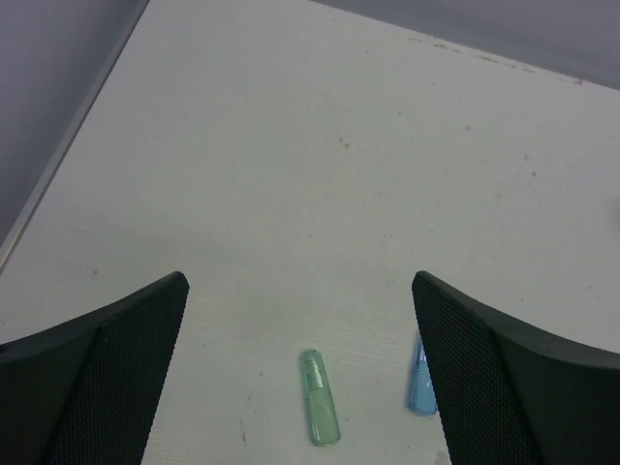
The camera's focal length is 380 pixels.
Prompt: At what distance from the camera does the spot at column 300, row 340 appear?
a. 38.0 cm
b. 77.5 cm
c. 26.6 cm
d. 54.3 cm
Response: a. 38.0 cm

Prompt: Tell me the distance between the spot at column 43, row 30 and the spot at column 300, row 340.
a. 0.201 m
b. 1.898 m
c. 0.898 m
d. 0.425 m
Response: d. 0.425 m

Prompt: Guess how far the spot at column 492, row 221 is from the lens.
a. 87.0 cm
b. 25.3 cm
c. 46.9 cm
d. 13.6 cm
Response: c. 46.9 cm

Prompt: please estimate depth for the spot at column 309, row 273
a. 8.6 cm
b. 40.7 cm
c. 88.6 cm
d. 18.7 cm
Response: b. 40.7 cm

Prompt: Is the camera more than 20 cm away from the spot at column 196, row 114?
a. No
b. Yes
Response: b. Yes

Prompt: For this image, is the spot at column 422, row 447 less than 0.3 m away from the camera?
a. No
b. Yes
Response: a. No

